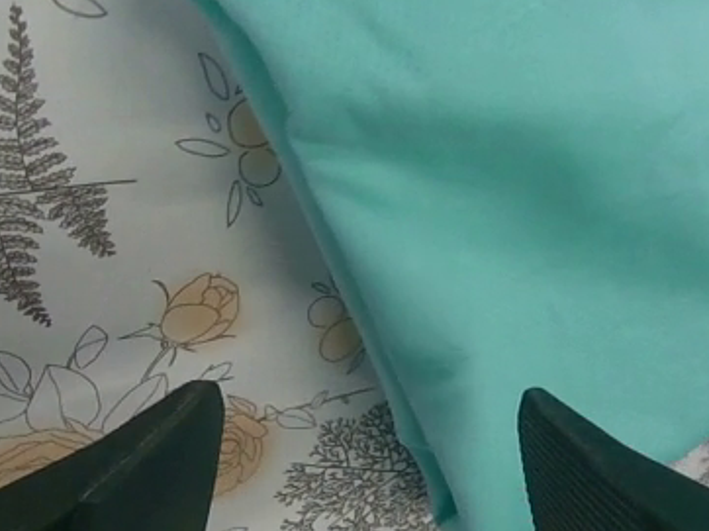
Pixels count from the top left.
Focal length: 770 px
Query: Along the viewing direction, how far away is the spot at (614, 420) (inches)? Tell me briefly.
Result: Around 7.4 in.
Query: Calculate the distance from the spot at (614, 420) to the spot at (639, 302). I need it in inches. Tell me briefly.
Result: Roughly 1.3 in in a straight line.
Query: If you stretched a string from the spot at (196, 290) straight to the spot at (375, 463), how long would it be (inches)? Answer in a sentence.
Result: It comes to 3.1 in.
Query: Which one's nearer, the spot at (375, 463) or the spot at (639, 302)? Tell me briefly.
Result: the spot at (639, 302)
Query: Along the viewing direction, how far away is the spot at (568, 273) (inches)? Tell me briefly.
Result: Around 6.5 in.
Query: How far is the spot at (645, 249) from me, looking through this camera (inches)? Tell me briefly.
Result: 6.5 in from the camera.
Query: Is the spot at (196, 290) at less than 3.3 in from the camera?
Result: No
